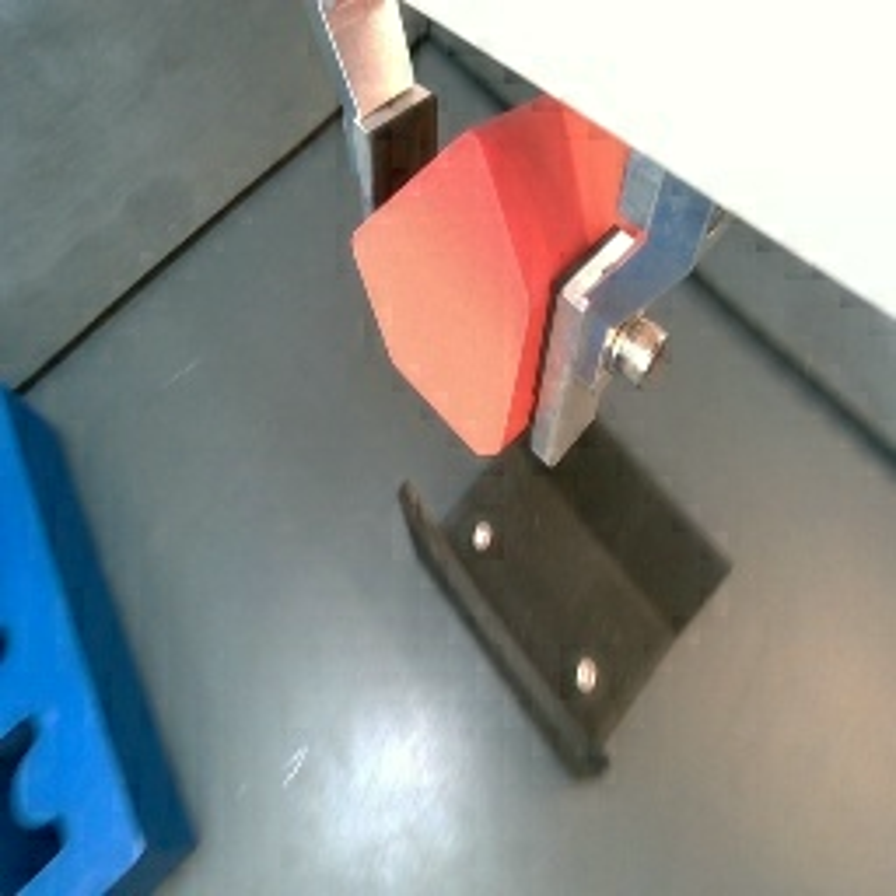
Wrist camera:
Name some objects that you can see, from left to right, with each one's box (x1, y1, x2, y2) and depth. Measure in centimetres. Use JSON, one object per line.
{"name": "blue plastic block", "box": [0, 388, 192, 896], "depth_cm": 23.6}
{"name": "black metal bracket", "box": [399, 427, 732, 774], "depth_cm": 29.4}

